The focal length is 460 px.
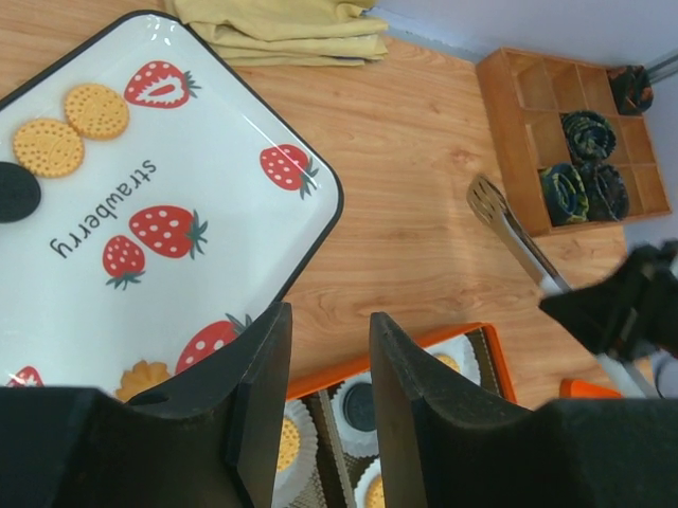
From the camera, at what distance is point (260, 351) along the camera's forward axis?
0.099m

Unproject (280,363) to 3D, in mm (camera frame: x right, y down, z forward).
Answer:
(-15, 28, 116)

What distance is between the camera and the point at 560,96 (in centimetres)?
69.5

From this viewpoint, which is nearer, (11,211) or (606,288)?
(11,211)

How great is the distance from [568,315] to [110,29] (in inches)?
18.90

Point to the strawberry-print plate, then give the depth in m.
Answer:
(224, 118), 0.438 m

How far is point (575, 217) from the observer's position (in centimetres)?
58.6

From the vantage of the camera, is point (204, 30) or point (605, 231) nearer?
point (204, 30)

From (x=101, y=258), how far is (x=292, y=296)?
0.171 meters

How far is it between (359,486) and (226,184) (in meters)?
0.304

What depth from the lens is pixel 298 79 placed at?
0.496 meters

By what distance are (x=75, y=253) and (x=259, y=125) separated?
0.679ft

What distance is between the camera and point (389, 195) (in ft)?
1.734

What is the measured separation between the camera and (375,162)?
52.8cm

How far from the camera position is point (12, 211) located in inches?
12.93

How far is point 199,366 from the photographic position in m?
0.091

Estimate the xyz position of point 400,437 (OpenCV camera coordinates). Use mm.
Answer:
(10, 30, 75)

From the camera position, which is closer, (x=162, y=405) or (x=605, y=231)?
(x=162, y=405)
